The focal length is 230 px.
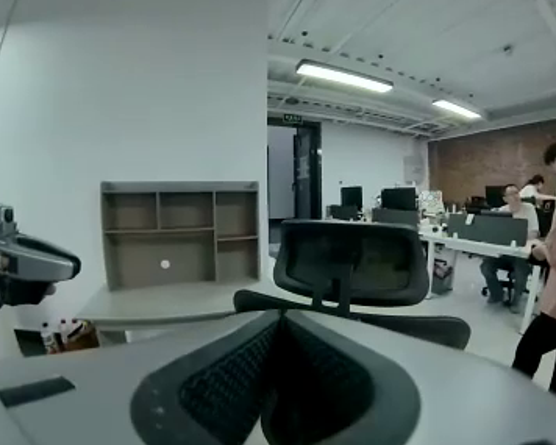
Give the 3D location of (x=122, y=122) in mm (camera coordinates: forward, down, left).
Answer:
(1242, -608, 980)

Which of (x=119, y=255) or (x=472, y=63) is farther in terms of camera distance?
(x=472, y=63)

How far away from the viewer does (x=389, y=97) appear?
143.19 inches

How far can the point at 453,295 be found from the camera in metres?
2.464

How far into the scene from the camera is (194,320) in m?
1.040

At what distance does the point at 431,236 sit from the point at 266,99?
2.287m

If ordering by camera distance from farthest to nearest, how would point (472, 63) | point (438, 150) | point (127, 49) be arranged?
point (438, 150) > point (472, 63) > point (127, 49)

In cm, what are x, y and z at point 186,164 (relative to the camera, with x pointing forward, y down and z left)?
(139.5, -35.7, 57.5)

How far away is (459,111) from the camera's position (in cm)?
303.6

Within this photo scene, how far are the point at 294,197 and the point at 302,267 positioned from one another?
4650 millimetres

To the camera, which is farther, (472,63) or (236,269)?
(472,63)

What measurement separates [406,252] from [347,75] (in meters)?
2.371

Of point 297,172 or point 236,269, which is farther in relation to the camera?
point 297,172

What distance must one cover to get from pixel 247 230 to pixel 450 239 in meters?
2.108

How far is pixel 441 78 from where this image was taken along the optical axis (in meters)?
2.742

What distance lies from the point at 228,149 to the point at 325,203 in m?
3.642

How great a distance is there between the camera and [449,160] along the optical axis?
14.661 ft

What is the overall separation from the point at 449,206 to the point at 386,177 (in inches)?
62.29

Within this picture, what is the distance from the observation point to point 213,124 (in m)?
1.413

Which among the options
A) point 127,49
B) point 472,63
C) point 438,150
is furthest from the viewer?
point 438,150

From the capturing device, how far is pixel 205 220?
1436 mm

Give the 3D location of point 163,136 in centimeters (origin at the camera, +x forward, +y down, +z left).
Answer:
(133.1, -52.8, 72.3)

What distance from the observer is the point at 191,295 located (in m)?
1.243
